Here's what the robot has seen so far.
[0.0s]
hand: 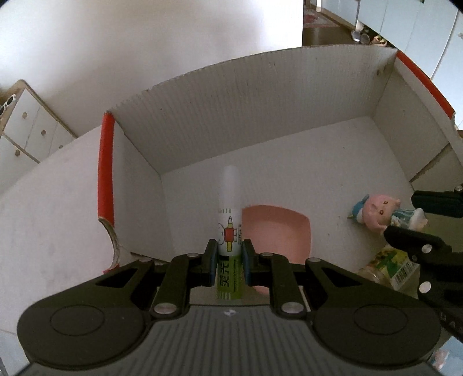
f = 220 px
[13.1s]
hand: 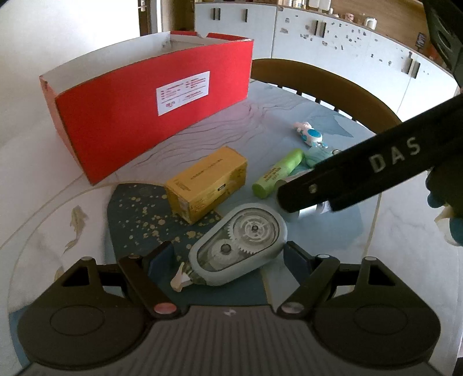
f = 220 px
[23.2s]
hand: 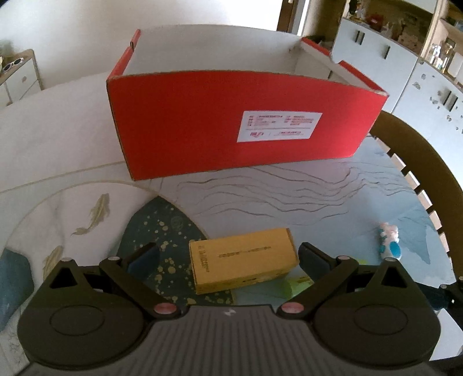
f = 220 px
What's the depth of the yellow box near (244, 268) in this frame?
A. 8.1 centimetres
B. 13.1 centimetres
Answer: B
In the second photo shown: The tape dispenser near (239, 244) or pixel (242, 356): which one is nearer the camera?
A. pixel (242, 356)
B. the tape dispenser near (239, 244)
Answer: A
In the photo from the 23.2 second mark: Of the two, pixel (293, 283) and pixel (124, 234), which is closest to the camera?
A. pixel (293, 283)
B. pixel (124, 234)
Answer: A
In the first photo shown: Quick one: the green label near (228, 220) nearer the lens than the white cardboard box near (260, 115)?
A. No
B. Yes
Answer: B
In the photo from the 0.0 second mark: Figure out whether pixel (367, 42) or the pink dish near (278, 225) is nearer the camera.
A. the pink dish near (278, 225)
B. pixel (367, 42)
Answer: A
